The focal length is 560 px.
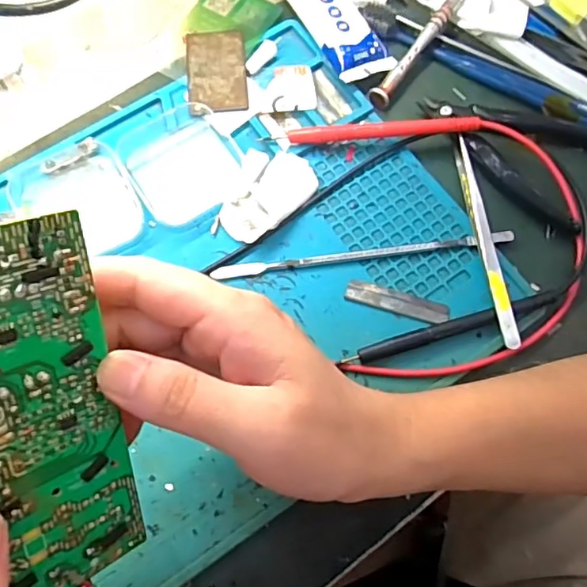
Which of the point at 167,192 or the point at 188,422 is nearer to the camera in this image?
the point at 188,422

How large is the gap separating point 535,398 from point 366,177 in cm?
16.2

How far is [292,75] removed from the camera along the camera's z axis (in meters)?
0.355

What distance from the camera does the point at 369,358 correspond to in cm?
29.4

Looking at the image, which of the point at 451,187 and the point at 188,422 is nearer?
the point at 188,422

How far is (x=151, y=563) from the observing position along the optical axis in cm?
26.7

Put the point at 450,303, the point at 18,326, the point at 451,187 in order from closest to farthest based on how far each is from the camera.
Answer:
the point at 18,326, the point at 450,303, the point at 451,187

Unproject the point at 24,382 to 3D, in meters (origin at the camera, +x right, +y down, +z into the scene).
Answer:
(-0.084, 0.028, 0.174)

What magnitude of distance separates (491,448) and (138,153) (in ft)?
0.826

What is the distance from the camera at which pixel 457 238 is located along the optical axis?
0.323 m

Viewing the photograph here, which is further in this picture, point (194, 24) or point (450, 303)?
point (194, 24)

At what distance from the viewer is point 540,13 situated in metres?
0.374

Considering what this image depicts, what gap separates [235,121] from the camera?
0.342 metres

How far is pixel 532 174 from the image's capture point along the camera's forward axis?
33.0cm

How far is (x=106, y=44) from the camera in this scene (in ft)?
1.229

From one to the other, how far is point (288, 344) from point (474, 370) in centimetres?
14.4

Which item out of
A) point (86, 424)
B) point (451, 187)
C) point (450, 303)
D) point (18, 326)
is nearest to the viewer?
point (18, 326)

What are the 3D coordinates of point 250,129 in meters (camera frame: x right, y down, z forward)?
(-0.027, -0.101, 0.343)

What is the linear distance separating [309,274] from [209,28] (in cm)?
18.3

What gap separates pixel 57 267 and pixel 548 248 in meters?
0.267

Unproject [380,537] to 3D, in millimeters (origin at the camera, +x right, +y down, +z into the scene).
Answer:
(43, 121, 276)

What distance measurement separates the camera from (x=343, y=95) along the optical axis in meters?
0.354

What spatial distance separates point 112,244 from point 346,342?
0.476 ft
